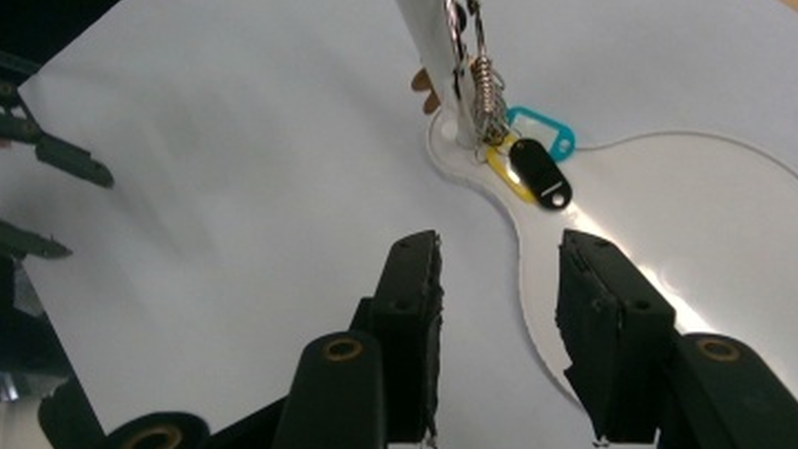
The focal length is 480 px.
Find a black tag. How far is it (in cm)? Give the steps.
Position in the image: (533, 162)
Endpoints: (515, 142), (564, 205)
Size in the image = sqrt((564 - 515)**2 + (205 - 142)**2) = 80 px
Real size ~ 4.9 cm
Distance = focal length * real size / size in the image = 480 * 4.9 / 80 = 29.4 cm
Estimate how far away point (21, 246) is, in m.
0.25
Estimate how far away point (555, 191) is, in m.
0.28
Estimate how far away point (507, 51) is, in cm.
31.9
